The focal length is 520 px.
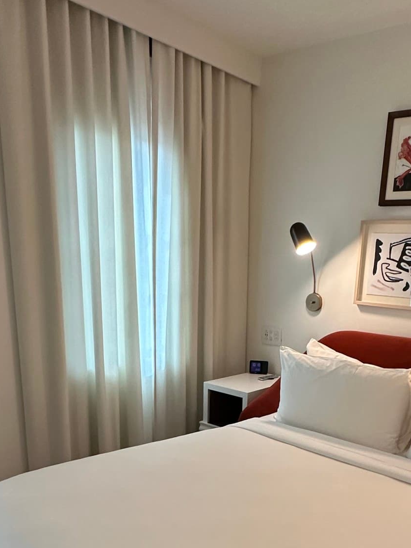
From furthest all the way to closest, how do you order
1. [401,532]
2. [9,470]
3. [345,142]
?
[345,142]
[9,470]
[401,532]

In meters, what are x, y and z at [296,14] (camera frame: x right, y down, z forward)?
(0.50, -1.25, 3.07)

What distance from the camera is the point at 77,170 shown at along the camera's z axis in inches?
116

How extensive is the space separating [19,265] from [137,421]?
1.09m

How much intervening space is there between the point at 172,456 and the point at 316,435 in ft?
2.40

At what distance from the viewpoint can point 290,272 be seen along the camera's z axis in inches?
137

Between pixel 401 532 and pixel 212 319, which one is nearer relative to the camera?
pixel 401 532

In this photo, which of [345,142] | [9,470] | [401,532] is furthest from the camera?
[345,142]

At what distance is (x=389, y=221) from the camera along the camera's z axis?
2.94 m

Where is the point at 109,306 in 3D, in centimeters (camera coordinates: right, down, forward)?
(-52, 22, 303)

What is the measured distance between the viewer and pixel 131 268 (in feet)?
10.1

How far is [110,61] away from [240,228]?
119 centimetres

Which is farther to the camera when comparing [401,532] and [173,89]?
[173,89]

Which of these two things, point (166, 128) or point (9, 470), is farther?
point (166, 128)

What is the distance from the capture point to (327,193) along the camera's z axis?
328 centimetres

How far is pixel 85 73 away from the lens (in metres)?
2.95

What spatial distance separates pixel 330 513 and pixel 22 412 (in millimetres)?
1808

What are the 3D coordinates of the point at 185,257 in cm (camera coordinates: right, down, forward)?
(-10, -5, 337)

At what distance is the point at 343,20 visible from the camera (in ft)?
10.0

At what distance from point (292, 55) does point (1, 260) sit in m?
2.10

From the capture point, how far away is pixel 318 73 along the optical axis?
11.1ft

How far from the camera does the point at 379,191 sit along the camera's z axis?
9.89ft

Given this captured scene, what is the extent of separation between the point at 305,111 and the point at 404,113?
0.68 metres
